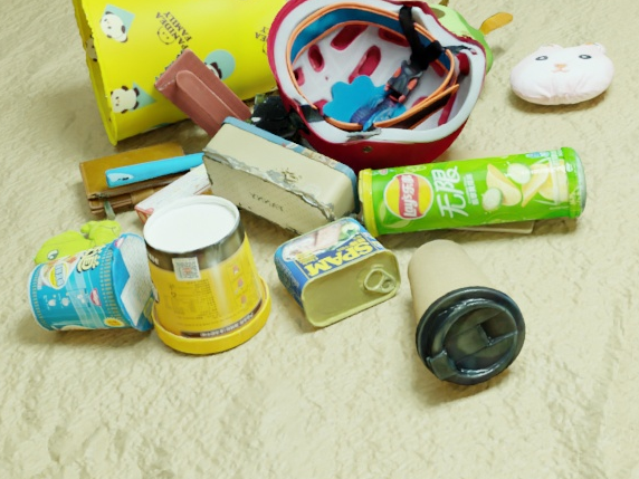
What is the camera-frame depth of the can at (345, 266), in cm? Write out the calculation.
Opposite edges: (291, 295), (392, 251)
True size parallel to the image plane ≈ 10.8 cm
Size in pixels = √((392 - 291)² + (295 - 251)²) = 110 px
Focal length ≈ 1030 px
Distance = focal length · true size / size in pixels = 1030 · 10.8 / 110 = 101.1 cm
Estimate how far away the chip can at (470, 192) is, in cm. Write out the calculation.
Opposite edges: (360, 206), (586, 182)
True size parallel to the image plane ≈ 22.9 cm
Size in pixels = √((586 - 360)² + (206 - 182)²) = 227 px
Distance = focal length · true size / size in pixels = 1030 · 22.9 / 227 = 103.9 cm
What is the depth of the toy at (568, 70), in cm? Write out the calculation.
Opposite edges: (509, 78), (614, 72)
True size parallel to the image plane ≈ 12.8 cm
Size in pixels = √((614 - 509)² + (78 - 72)²) = 105 px
Distance = focal length · true size / size in pixels = 1030 · 12.8 / 105 = 125.6 cm
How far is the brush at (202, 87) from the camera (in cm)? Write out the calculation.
Opposite edges: (177, 55), (246, 120)
True size parallel to the image plane ≈ 11.6 cm
Size in pixels = √((246 - 177)² + (120 - 55)²) = 95 px
Distance = focal length · true size / size in pixels = 1030 · 11.6 / 95 = 125.8 cm
